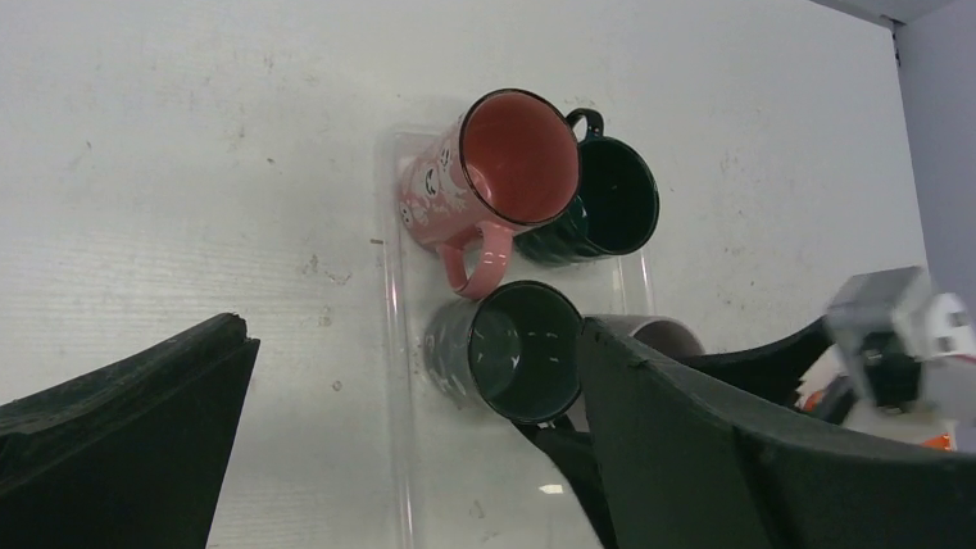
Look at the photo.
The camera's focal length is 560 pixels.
If the gripper was sweeping rightward in the camera view to line up with the dark teal mug at 603,228 and stopped now, which describes its error, stopped short or overshot?
Answer: stopped short
Which direction, left or right, do you sweep the pink mug at 498,186 to get it closer to the gripper, as the camera sees it?
Answer: left
